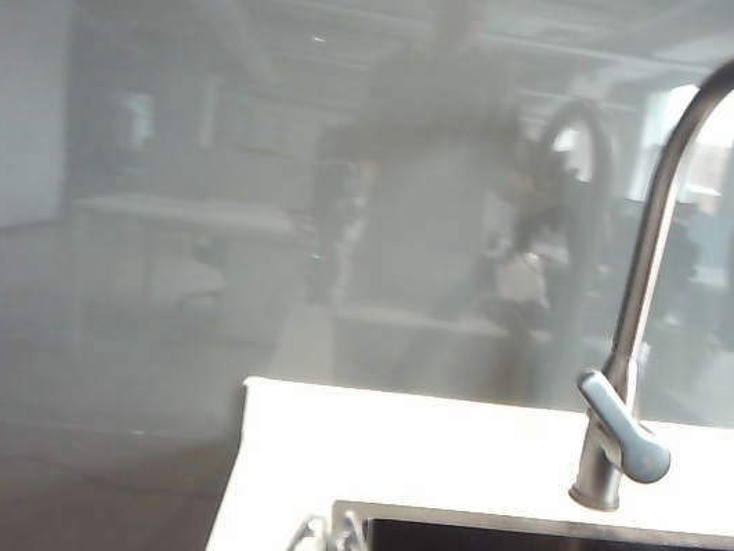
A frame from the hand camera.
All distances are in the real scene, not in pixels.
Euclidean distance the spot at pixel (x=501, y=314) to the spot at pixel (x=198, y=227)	0.31 meters
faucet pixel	(x=644, y=298)
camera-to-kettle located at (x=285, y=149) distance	not found
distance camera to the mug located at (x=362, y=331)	not in frame
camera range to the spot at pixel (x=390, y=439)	0.64 meters
